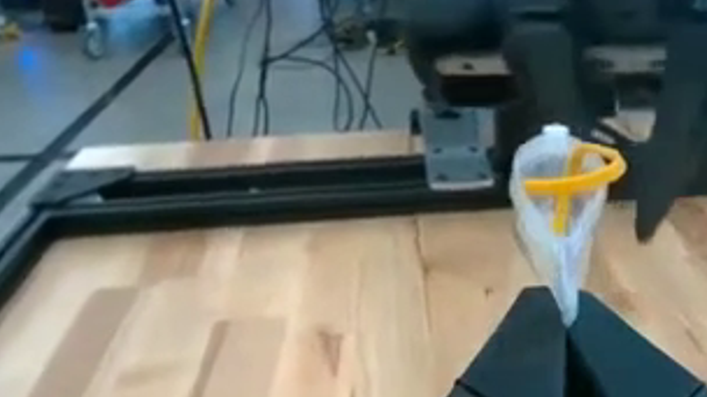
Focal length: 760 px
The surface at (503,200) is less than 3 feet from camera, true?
Yes
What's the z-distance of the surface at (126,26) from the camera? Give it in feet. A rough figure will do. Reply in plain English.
The depth of the surface at (126,26) is 14 feet.
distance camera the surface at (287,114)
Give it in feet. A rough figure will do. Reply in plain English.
From where the picture was taken, the surface at (287,114) is about 9 feet away.
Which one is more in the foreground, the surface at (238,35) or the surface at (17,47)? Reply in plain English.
Between the surface at (17,47) and the surface at (238,35), the nearer to the camera turns out to be the surface at (238,35).
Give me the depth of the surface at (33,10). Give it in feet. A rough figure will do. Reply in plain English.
The surface at (33,10) lies at roughly 14 feet from the camera.
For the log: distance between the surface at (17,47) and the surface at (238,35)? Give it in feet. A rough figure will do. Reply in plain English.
As the crow flies, the surface at (17,47) to the surface at (238,35) is 5 feet.
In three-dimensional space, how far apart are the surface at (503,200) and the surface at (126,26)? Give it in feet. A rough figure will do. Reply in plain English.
The vector from the surface at (503,200) to the surface at (126,26) has a length of 13 feet.
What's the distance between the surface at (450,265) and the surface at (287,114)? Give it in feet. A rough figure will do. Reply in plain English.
The straight-line distance between the surface at (450,265) and the surface at (287,114) is 8 feet.
